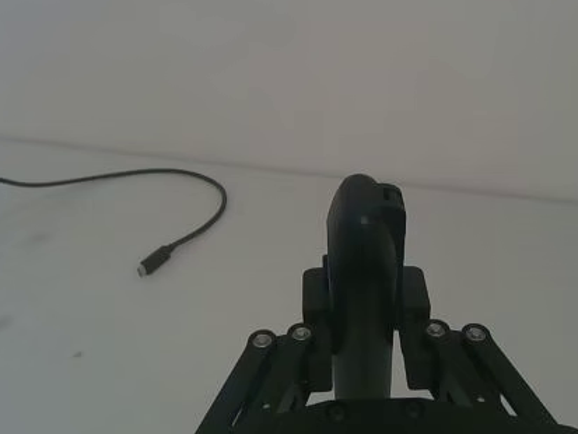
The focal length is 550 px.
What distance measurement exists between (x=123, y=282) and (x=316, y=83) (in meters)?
0.299

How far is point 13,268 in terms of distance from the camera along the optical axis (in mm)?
536

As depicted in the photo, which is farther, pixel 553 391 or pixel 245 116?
pixel 245 116

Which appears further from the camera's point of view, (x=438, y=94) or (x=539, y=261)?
(x=438, y=94)

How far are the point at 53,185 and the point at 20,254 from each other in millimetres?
127

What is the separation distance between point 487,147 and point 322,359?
20.80 inches

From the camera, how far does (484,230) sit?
572mm

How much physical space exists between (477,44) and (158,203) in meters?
0.387

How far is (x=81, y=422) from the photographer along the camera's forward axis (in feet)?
1.326

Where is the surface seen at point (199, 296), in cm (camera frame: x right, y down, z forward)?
(-7.8, 6.9, 50.1)

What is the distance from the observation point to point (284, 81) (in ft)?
2.081

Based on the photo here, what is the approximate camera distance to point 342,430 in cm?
11.1

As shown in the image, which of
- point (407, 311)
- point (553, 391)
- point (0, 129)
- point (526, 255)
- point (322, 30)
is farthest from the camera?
point (0, 129)

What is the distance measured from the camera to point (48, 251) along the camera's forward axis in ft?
1.826

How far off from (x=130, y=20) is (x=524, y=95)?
0.455 metres

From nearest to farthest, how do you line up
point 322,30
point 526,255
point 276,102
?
point 526,255 < point 322,30 < point 276,102

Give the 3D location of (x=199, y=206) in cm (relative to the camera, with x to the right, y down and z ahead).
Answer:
(-9.7, -1.2, 61.8)

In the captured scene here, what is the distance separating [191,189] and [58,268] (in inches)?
6.68

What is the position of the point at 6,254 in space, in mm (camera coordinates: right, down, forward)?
(-268, 34, 554)

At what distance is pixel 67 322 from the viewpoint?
0.480 m

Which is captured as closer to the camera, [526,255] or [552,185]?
[526,255]

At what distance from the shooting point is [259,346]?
0.148 metres

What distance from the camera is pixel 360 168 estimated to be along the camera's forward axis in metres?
0.673
